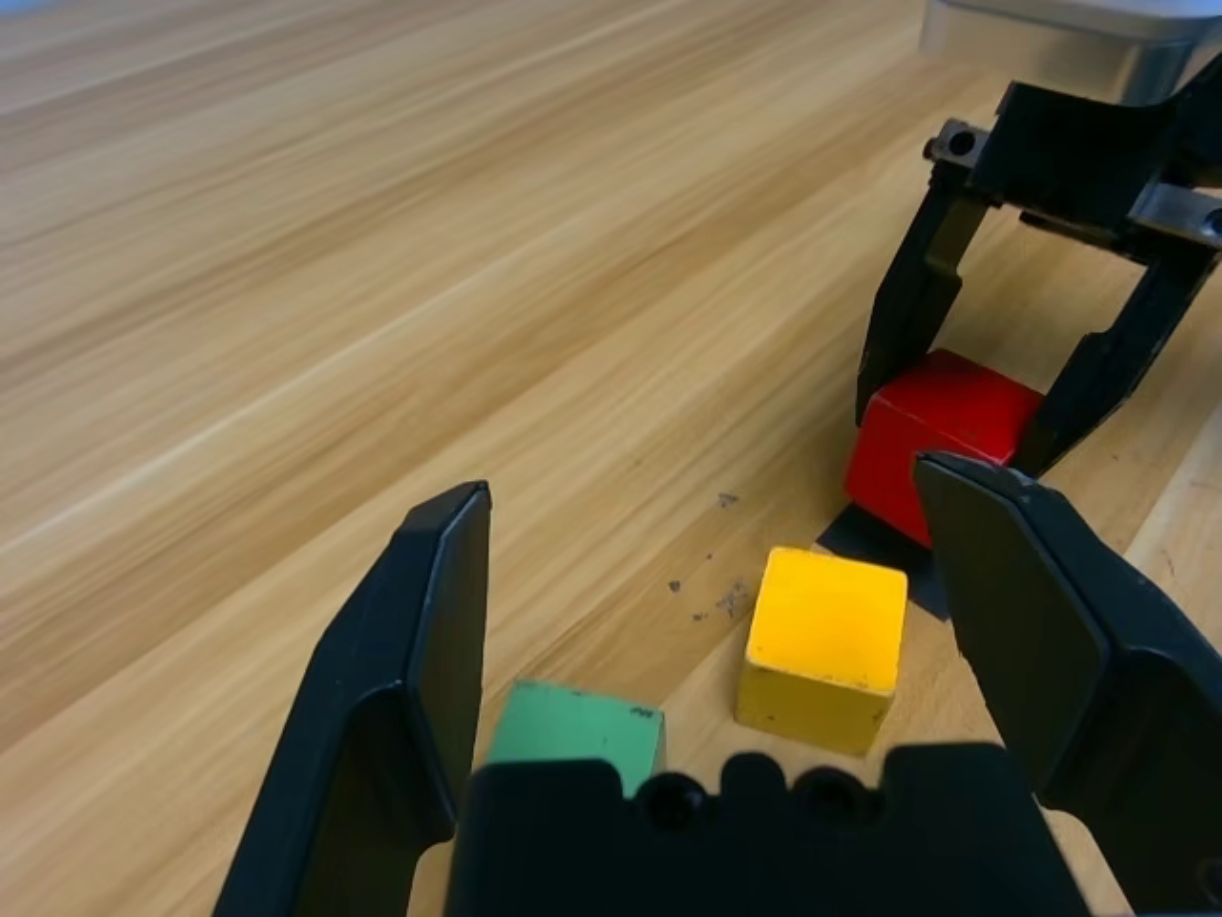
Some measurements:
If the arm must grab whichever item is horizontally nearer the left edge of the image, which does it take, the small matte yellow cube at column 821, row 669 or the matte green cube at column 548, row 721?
the matte green cube
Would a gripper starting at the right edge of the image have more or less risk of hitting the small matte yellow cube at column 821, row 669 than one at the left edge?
more
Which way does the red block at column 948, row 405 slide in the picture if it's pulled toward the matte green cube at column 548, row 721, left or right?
left
